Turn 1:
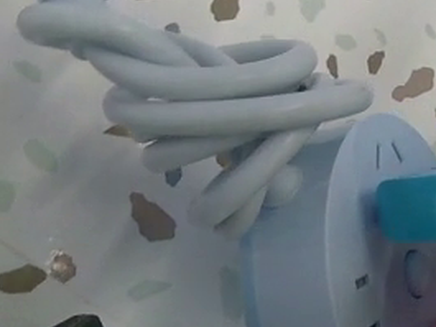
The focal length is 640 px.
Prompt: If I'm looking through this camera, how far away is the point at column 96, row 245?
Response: 216 mm.

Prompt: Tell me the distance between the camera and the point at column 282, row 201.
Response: Close to 157 mm.

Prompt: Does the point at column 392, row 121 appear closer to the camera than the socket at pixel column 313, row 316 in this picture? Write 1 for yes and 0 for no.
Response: 0

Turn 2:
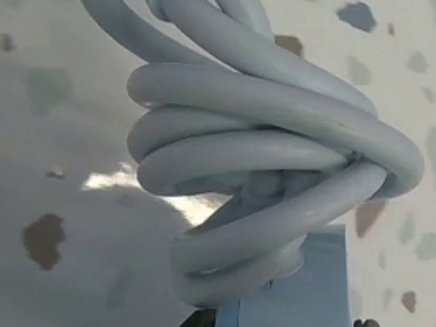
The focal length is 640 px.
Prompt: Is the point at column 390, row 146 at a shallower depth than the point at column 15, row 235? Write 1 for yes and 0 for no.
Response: 1

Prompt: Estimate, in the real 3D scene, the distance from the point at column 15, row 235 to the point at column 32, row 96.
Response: About 41 mm, straight-line.

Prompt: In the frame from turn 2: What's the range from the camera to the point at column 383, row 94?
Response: Maybe 266 mm.

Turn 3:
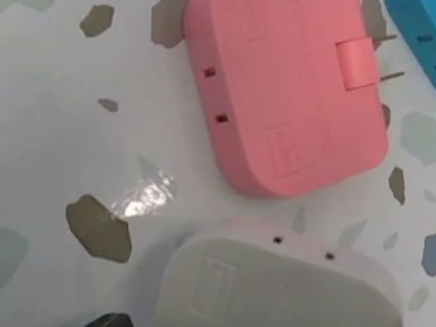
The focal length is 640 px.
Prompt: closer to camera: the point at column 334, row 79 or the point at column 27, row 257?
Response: Going with the point at column 27, row 257.

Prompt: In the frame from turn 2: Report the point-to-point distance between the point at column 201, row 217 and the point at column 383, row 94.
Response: That's roughly 97 mm.

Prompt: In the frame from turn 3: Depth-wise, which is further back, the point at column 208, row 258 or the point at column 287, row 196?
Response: The point at column 287, row 196.

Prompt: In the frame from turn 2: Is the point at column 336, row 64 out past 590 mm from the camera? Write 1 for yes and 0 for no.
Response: 0

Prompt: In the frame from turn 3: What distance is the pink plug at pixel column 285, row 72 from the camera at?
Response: The pink plug at pixel column 285, row 72 sits about 180 mm away.

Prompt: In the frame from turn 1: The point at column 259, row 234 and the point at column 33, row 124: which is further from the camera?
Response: I'd go with the point at column 33, row 124.

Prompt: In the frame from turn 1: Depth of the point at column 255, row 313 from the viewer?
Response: That's 156 mm.

